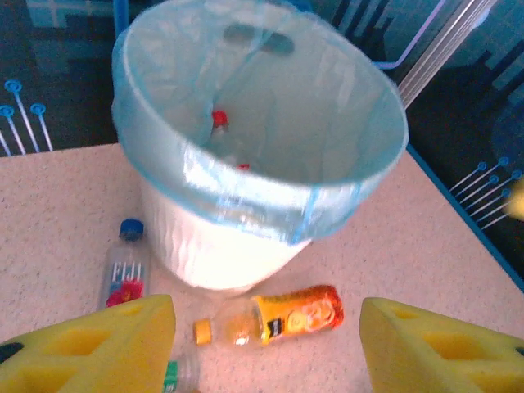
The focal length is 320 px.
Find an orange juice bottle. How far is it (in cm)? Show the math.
Position in the image: (255, 321)
Edges: (193, 330), (341, 307)
Size in pixels = √((341 − 193)² + (330 − 307)²) = 150 px
Real size ≈ 20.0 cm
Depth = focal length × real size ÷ size in pixels = 320 × 20.0 ÷ 150 = 42.7 cm
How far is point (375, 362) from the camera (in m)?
0.081
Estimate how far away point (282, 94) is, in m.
0.404
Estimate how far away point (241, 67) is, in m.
0.393
